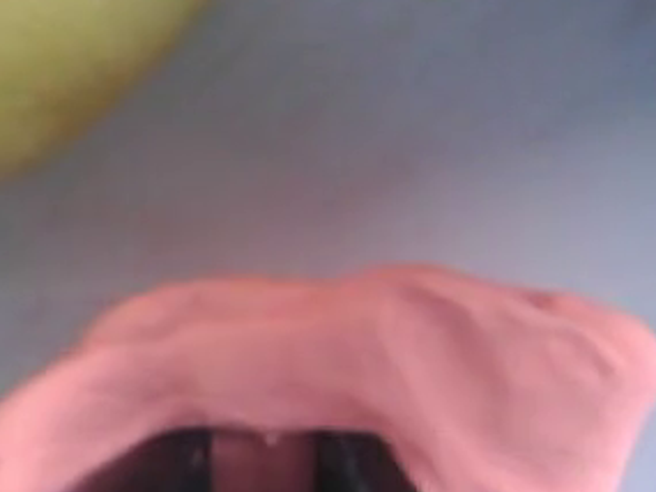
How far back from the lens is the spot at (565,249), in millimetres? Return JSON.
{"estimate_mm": 137}
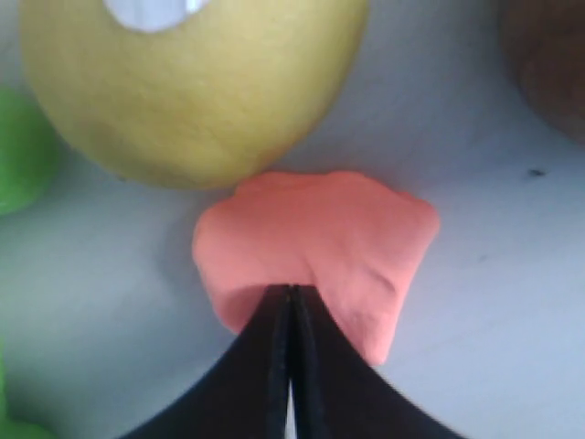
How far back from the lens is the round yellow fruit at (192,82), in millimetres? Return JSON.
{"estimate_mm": 67}
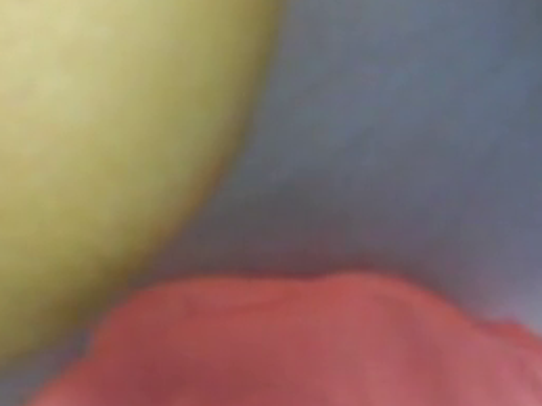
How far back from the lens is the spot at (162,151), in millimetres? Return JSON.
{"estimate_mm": 64}
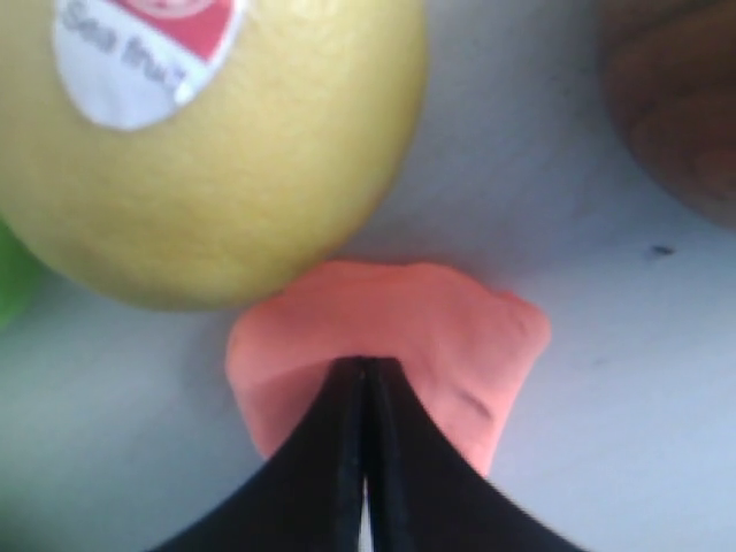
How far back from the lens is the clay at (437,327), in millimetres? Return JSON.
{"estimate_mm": 117}
